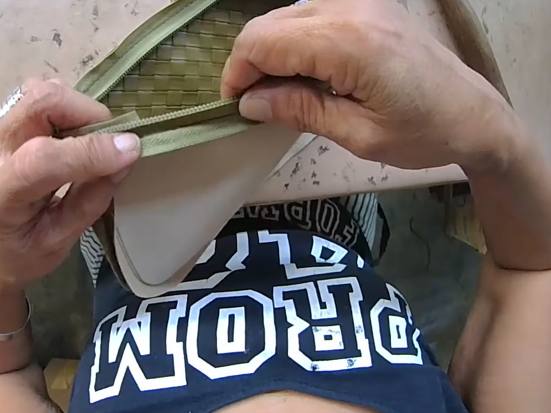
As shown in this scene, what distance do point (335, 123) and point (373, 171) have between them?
0.148m

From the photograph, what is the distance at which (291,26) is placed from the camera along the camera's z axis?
0.097 metres

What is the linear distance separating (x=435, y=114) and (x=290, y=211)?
0.741 ft

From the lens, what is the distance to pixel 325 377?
0.580ft

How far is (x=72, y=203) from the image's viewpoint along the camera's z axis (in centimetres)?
11.5

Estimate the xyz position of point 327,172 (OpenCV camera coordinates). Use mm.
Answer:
(38, -24, 245)

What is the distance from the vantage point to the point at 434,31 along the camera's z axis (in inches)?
9.22

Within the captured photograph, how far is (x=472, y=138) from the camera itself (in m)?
0.106

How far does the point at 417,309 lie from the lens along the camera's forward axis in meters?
1.324

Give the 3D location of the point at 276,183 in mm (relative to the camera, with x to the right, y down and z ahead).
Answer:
(0, -16, 239)

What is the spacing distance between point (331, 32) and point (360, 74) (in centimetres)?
1.5

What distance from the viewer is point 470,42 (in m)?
0.220

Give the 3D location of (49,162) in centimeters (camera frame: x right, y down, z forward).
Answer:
(-6.7, -1.3, 8.5)

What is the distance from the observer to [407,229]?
3.866ft

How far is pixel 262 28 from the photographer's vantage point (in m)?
0.100
